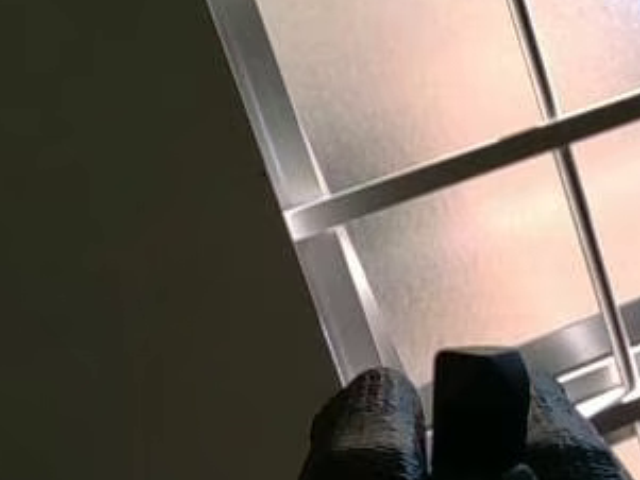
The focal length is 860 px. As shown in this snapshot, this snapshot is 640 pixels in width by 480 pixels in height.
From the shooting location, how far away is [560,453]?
7.3cm

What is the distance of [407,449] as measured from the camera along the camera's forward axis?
0.251 ft

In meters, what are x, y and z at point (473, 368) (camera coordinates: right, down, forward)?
(0.014, 0.012, 0.077)

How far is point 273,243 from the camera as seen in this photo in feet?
1.555

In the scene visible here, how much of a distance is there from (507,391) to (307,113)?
50.0 centimetres

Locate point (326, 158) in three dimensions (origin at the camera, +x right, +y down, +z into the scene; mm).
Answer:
(5, -51, 564)

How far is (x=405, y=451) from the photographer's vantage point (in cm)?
7.6

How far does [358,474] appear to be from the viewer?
2.84 inches

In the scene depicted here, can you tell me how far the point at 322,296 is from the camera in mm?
532

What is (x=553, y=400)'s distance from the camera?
3.29 inches

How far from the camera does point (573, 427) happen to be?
78mm

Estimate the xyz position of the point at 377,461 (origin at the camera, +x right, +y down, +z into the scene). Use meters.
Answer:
(0.005, 0.019, 0.074)

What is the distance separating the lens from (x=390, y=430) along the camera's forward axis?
0.079 metres
